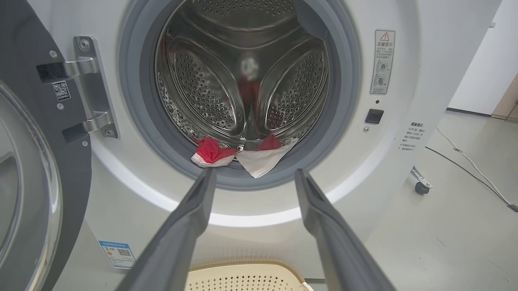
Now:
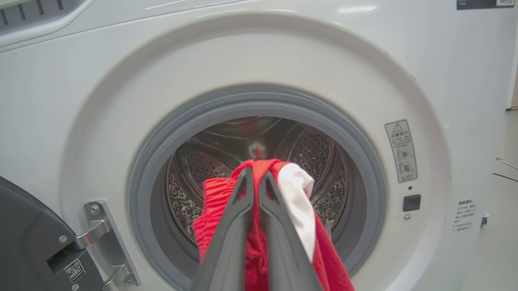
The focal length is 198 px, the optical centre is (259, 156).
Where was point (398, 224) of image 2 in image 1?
[357, 134]
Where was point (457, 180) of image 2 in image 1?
[416, 101]
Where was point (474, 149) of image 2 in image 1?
[440, 76]
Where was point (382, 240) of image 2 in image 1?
[339, 146]
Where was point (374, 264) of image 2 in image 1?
[327, 167]
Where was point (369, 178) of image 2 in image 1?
[347, 80]
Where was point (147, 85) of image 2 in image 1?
out of view
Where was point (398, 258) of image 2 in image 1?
[347, 166]
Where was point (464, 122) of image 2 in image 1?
[441, 47]
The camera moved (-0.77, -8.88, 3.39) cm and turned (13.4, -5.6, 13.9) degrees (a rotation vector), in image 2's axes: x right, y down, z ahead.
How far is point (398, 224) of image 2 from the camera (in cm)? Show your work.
Match in image 1: (357, 134)
Lens distortion: small
With the camera's turn undone = (357, 134) rotated by (-13.4, 5.6, -13.9) degrees = (378, 154)
Shift in y = 154 − 224 = -70 px
Pixels from centre = 154 − 156 = -2 px
Depth = (focal length × move down − pixels from centre × move ahead) ÷ shift = (198 × (-8.88) − (-2) × 3.39) ÷ (-70) = (-1758.24 − (-6.78)) ÷ (-70) = -1751.46 ÷ (-70) = 25.0 cm
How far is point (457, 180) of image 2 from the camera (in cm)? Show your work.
Match in image 1: (416, 101)
Lens distortion: too large to triangulate
Estimated depth ≈ 20.6 cm
